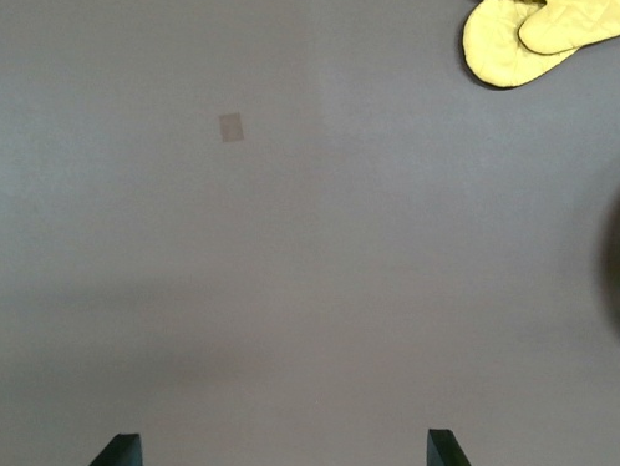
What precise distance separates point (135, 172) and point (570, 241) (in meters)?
0.51

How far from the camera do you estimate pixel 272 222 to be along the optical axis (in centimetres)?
55.0

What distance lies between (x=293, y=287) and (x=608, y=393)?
0.41m

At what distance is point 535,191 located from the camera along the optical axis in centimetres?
55.6

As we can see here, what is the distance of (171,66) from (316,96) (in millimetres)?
162

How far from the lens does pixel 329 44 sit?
54.0 centimetres

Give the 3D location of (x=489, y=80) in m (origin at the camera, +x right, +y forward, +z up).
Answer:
(0.196, 0.531, 0.166)

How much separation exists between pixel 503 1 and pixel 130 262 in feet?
1.64

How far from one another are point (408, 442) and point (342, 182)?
1.066ft

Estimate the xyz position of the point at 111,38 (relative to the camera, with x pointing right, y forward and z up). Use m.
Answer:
(-0.214, 0.533, 0.210)

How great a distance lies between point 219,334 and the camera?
0.56 metres

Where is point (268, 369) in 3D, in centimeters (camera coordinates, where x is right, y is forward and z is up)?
(-4.9, 56.2, -16.1)

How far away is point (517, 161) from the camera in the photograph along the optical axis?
553mm

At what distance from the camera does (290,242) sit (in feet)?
1.81

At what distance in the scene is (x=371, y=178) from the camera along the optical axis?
0.55 metres

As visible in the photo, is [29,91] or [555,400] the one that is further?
[555,400]

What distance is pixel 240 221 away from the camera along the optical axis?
0.55m

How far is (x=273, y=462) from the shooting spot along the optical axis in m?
0.57

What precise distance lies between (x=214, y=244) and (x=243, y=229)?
1.44 inches
